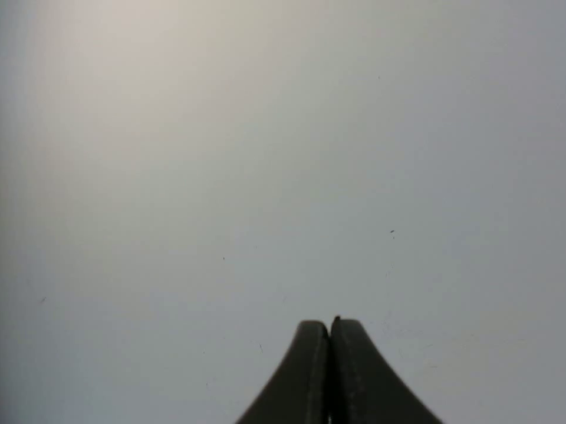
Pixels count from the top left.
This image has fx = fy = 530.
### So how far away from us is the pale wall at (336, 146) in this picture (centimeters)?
65.9

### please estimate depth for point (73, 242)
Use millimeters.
895

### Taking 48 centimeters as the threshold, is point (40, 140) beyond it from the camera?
Yes

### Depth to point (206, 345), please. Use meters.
0.775

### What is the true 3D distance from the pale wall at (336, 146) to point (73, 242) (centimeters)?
48.9

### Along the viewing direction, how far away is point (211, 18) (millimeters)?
743

